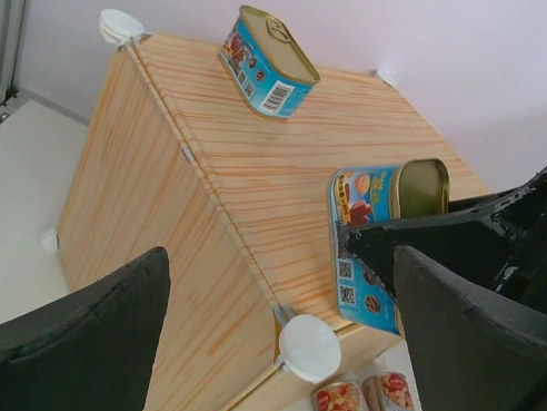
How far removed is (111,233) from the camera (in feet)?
1.36

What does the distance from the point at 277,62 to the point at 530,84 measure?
47.7cm

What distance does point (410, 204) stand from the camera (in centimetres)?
22.5

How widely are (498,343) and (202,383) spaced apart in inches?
11.06

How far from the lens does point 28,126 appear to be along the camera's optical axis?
2.169 ft

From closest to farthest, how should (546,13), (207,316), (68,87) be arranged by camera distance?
(207,316)
(546,13)
(68,87)

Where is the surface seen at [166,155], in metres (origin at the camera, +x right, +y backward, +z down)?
(-0.080, -0.328, -0.038)

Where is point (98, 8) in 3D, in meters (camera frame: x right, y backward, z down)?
(-0.254, -0.631, -0.286)

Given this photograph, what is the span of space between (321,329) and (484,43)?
1.795 feet

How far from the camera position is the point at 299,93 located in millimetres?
381

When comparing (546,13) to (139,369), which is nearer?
(139,369)

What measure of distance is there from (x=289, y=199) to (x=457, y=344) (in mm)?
235

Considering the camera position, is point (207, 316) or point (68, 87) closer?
point (207, 316)

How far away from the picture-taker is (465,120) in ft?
2.25

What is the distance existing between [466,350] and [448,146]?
53.3 centimetres

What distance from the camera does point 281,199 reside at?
32.0 centimetres

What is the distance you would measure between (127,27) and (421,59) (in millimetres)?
438

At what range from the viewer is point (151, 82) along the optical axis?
34.0 centimetres

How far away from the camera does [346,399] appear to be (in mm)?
534

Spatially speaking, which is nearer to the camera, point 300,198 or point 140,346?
point 140,346

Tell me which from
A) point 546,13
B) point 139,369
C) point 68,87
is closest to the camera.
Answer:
point 139,369

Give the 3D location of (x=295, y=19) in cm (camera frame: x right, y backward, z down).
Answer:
(3.1, -61.2, -26.4)

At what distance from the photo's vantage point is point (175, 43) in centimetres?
39.2
